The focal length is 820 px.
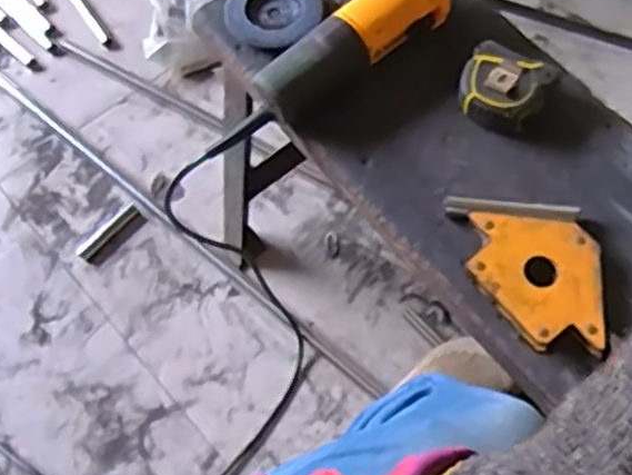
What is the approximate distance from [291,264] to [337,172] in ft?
1.289

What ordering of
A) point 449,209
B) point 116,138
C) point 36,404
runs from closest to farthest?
point 449,209 < point 36,404 < point 116,138

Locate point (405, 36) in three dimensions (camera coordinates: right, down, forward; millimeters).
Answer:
(85, -191, 753)

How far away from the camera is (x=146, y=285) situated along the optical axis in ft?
3.645

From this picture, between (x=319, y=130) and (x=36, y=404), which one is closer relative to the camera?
(x=319, y=130)

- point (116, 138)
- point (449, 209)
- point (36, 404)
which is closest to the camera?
point (449, 209)

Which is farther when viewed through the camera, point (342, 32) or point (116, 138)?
point (116, 138)

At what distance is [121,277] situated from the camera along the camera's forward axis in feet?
3.669

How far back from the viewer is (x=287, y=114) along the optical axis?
2.399ft

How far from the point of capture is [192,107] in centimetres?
122.3

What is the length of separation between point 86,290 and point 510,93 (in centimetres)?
64.9

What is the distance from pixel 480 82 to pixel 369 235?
43.5cm

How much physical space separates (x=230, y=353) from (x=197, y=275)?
4.62 inches

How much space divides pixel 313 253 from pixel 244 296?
4.32 inches

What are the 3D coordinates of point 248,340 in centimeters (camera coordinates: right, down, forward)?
(-8.4, 12.8, 106.9)

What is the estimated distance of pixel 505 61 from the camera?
73.4 cm

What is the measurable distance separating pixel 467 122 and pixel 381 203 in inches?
4.32

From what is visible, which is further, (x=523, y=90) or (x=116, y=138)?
(x=116, y=138)

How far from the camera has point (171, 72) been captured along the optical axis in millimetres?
1229

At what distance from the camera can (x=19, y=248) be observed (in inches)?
44.51

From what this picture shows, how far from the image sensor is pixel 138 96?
1.234 m

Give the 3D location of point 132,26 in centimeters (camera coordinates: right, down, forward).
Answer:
(-28.4, -33.0, 126.7)

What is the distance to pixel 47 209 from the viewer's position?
115.7 centimetres
